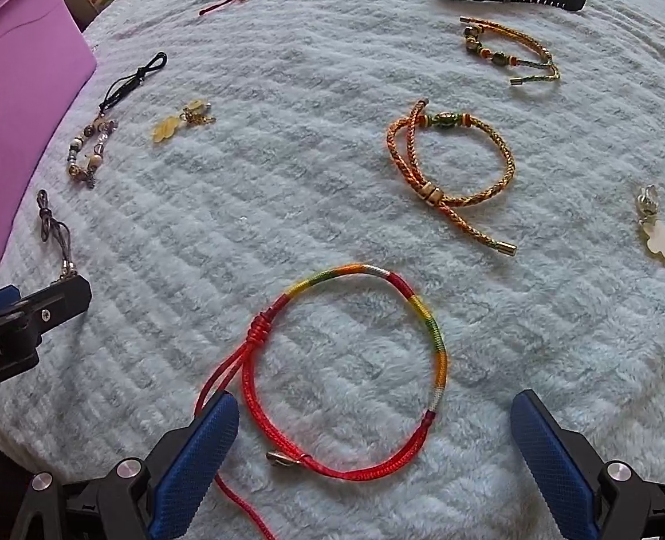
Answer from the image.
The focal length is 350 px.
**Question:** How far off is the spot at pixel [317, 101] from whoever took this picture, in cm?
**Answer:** It's roughly 17.2 cm from the lens.

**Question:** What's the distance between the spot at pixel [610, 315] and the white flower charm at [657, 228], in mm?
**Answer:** Straight line: 55 mm.

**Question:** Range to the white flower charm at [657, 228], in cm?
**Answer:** Estimated at 10.5 cm.

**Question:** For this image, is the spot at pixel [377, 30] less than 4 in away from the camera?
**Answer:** No

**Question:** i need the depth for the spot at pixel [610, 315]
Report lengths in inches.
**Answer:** About 3.9 in from the camera.

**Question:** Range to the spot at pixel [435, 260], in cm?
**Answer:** 12.3 cm from the camera.

